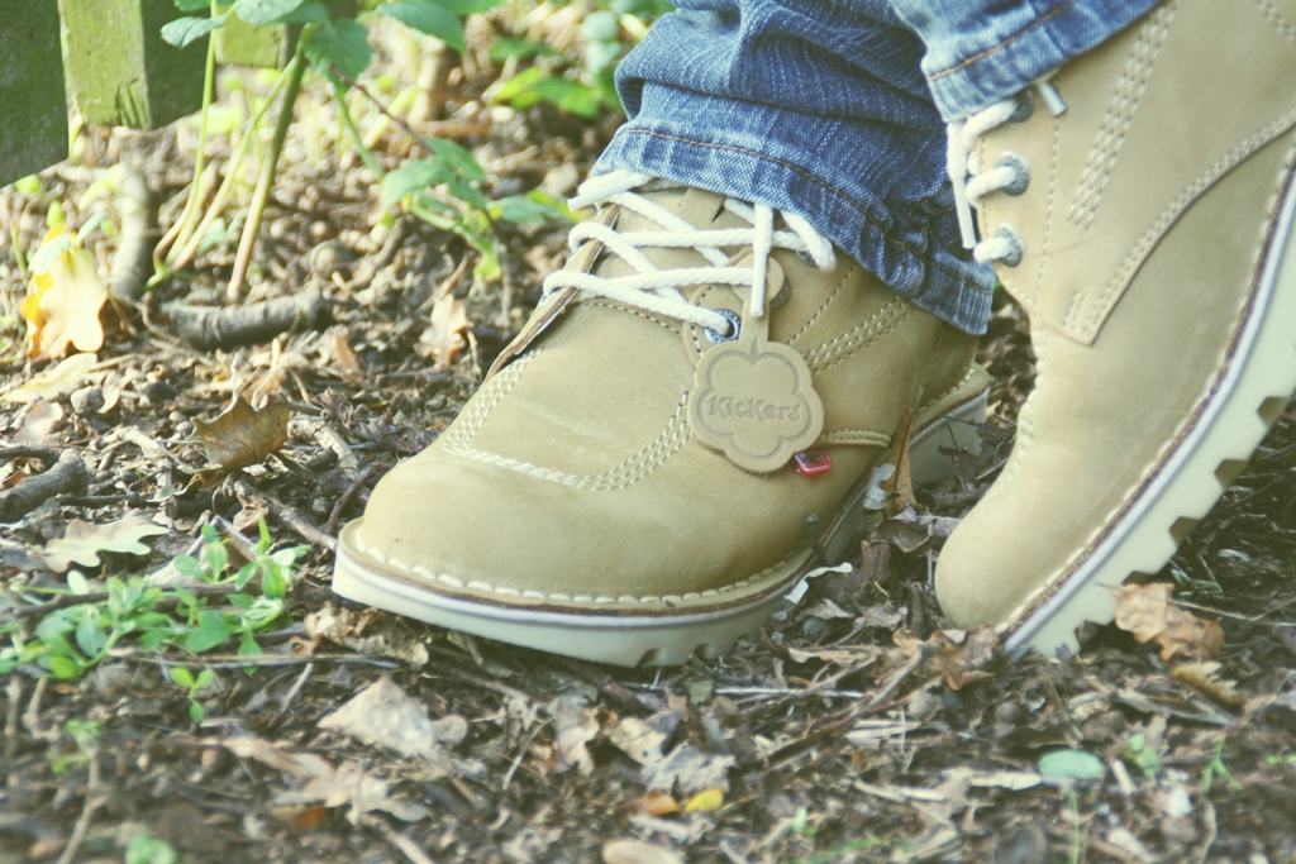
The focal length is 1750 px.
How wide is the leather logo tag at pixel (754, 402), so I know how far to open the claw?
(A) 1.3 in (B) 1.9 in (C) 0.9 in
(B)
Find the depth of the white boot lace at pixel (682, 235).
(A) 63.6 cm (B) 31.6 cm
(A)
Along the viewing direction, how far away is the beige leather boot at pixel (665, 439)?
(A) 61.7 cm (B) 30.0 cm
(A)
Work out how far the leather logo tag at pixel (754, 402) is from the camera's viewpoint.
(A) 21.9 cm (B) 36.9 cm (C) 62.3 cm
(C)
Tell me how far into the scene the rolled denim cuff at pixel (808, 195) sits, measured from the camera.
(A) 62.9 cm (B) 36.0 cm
(A)
